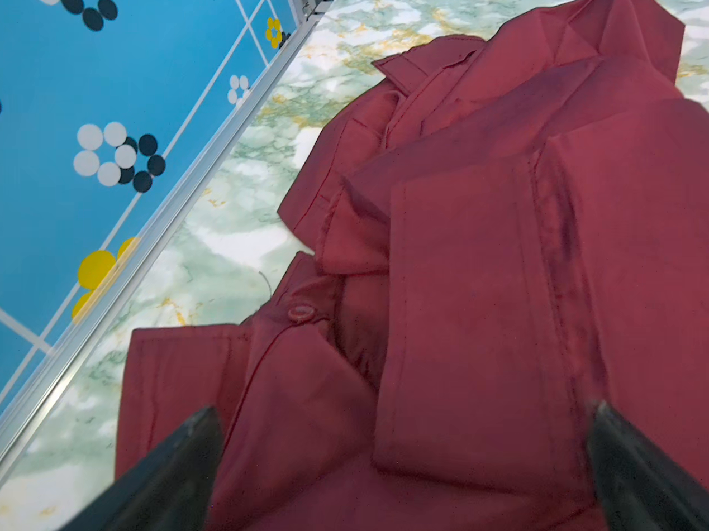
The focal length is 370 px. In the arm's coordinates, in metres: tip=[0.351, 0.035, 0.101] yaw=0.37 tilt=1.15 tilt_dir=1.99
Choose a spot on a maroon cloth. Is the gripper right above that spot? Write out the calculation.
Maroon cloth: pixel (562, 253)
Spot straight below the gripper: (417, 475)
Offset right in the picture ≈ 0.056 m
Offset up in the picture ≈ 0.050 m
Picture right, in the arm's axes = (cos(yaw), sin(yaw)) = (cos(0.37), sin(0.37)) = (0.932, 0.362)
Picture up, in the arm's axes = (-sin(yaw), cos(yaw)) = (-0.362, 0.932)
Move = offset right × picture right + offset up × picture up = 0.056 × (0.932, 0.362) + 0.050 × (-0.362, 0.932) = (0.034, 0.067) m
Target = tip + move = (0.351, 0.035) + (0.034, 0.067) = (0.385, 0.102) m
Length of the move = √(0.034² + 0.067²) = 0.075 m
Lined up (within 0.02 m)? 0.075 ≥ 0.02, so no
